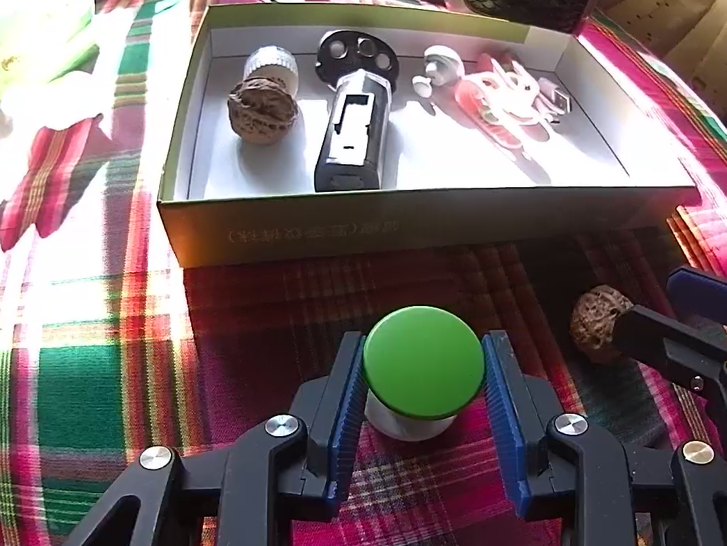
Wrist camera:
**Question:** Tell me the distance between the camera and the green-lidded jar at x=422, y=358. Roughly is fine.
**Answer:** 4 inches

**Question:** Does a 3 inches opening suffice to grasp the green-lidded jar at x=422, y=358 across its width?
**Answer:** yes

